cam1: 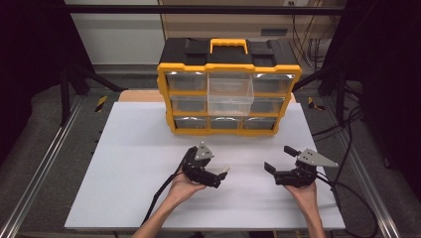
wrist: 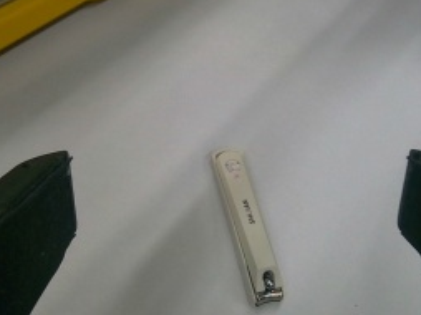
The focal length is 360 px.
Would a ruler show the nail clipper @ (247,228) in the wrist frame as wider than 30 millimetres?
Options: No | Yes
No

